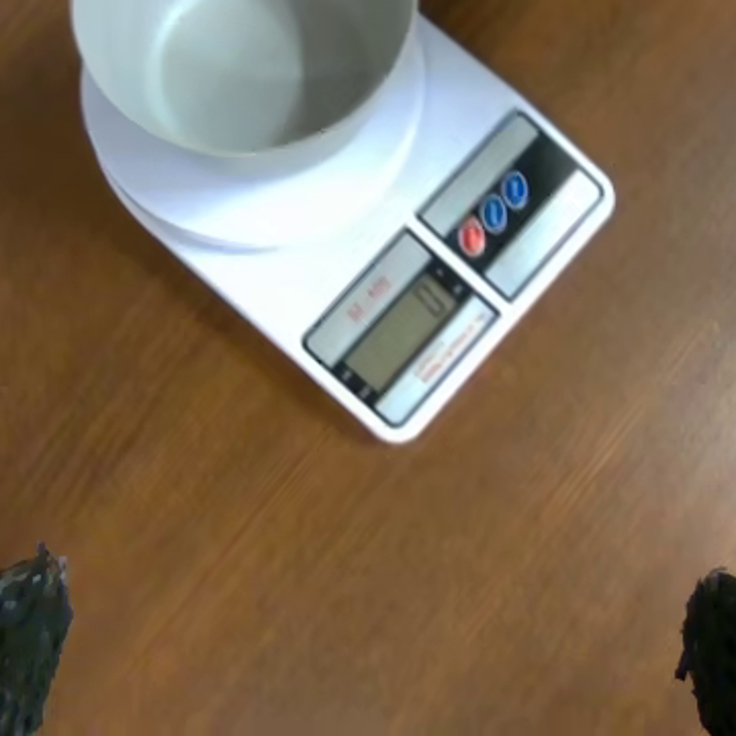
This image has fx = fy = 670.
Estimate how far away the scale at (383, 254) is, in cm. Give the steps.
True span ~ 15.3 cm
Opposite edges: (217, 293), (446, 37)
Apparent span = sqrt((446 - 217)**2 + (293 - 37)**2) = 343 px
Depth = focal length * true span / apparent span = 670 * 15.3 / 343 = 29.9 cm
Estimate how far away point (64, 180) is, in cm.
30.9
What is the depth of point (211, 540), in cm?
28.6
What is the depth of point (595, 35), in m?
0.32
